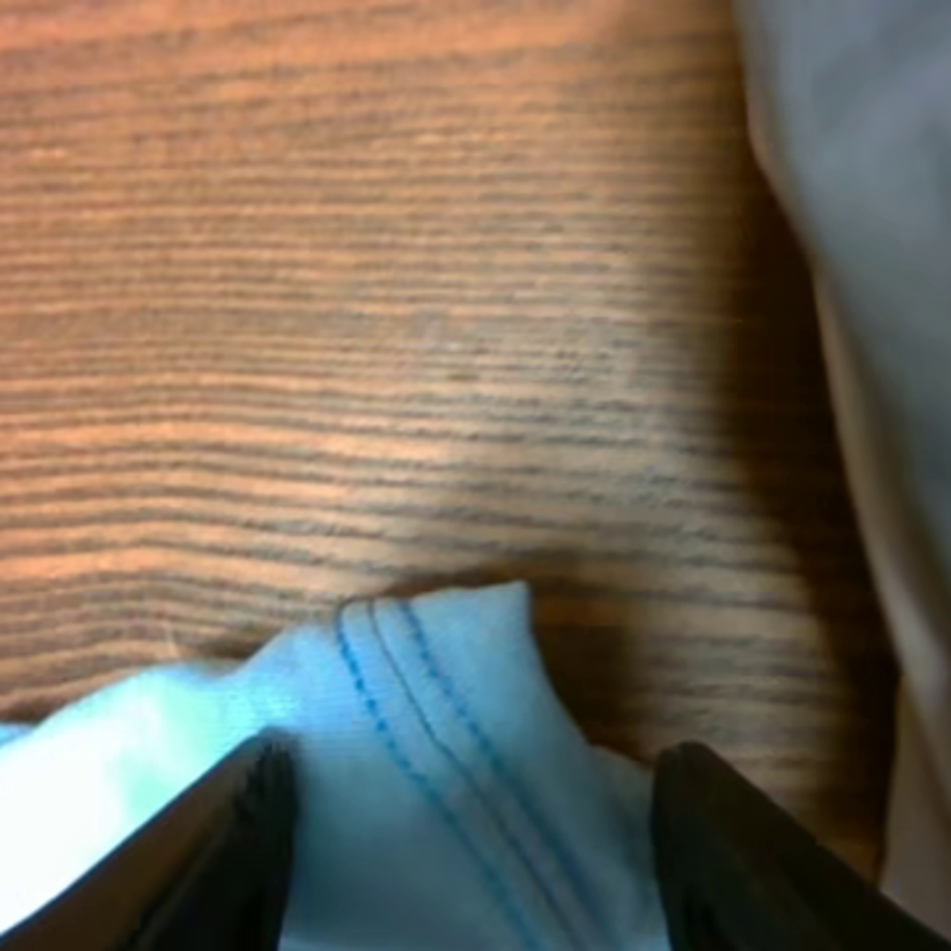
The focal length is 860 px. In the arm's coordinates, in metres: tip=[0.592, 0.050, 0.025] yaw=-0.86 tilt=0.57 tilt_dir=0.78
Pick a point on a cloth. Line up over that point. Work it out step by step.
Cloth: pixel (474, 817)
Spot straight below the gripper: (472, 774)
Offset right in the image ≈ 0.000 m
Offset up in the image ≈ -0.006 m
Image right, in the arm's axes = (cos(yaw), sin(yaw)) = (cos(-0.86), sin(-0.86)) = (0.652, -0.758)
Image up, in the arm's axes = (-sin(yaw), cos(yaw)) = (0.758, 0.652)
Move = offset right × image right + offset up × image up = 0.000 × (0.652, -0.758) + (-0.006) × (0.758, 0.652) = (-0.005, -0.004) m
Goal = tip + move = (0.592, 0.050) + (-0.005, -0.004) = (0.587, 0.046) m
Length of the move = √((-0.005)² + (-0.004)²) = 0.006 m
Lined up to begin with (within 0.02 m)? 0.006 < 0.02, so yes
